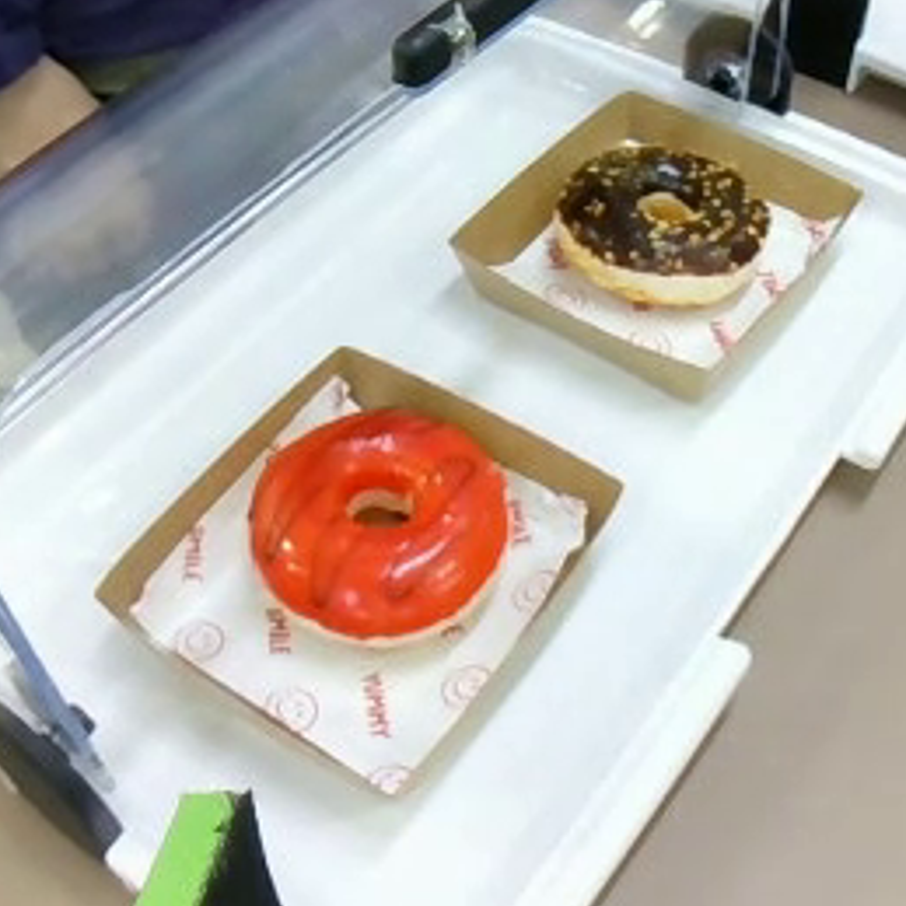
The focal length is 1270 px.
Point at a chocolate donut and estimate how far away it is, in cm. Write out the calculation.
Position in the image: (659, 225)
Opposite edges: (564, 187), (752, 262)
Size in pixels = sqrt((752 - 564)^2 + (262 - 187)^2) = 202 px
Actual size: about 8.8 cm
Depth = focal length * actual size / size in pixels = 1270 * 8.8 / 202 = 55.3 cm
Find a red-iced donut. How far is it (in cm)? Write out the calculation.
Position in the image: (379, 515)
Opposite edges: (250, 526), (505, 526)
Size in pixels = 505 - 250 = 255 px
Actual size: about 8.9 cm
Depth = focal length * actual size / size in pixels = 1270 * 8.9 / 255 = 44.3 cm
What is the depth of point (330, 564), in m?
0.424
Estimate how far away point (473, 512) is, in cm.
43.6
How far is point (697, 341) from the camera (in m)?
0.526
